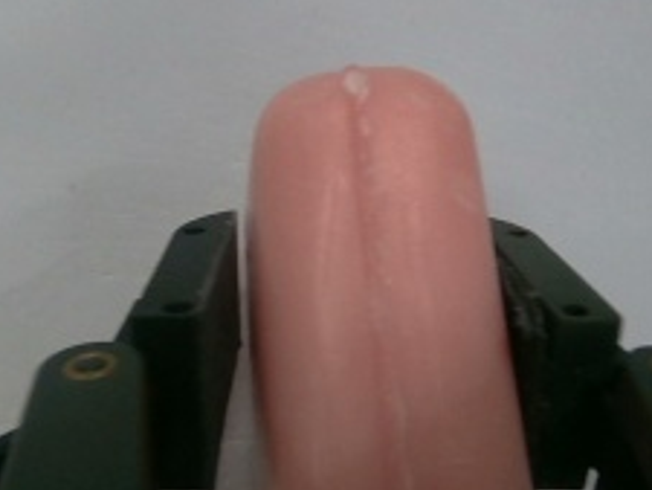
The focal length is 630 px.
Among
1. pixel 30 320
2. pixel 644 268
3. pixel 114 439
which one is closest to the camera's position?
pixel 114 439

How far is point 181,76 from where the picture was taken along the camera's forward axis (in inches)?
5.46

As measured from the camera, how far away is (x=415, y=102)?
0.263ft

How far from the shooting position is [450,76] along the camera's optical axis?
0.484ft

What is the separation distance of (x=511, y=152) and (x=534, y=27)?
35 millimetres

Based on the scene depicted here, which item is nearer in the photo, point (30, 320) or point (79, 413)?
point (79, 413)

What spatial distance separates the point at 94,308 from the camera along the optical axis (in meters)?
0.119

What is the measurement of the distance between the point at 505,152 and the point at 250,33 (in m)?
0.063

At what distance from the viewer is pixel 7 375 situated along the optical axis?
112mm

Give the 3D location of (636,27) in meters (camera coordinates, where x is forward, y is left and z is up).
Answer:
(0.159, -0.076, 0.053)

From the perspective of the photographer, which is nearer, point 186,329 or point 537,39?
point 186,329

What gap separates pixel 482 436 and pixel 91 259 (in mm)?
85

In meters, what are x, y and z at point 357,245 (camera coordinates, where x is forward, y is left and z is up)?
(0.073, -0.004, 0.000)

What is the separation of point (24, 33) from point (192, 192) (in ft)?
0.172

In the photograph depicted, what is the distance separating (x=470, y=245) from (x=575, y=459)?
1.22 inches

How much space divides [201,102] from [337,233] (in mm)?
75

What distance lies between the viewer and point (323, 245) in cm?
7.2

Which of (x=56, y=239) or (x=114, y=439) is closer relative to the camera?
(x=114, y=439)

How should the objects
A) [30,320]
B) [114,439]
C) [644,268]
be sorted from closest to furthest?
[114,439]
[30,320]
[644,268]

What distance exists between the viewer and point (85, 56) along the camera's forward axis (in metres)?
0.137

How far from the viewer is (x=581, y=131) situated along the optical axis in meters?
0.147

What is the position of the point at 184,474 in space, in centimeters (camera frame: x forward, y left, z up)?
(7.9, 1.8, -3.0)

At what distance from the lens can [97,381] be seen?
69 millimetres
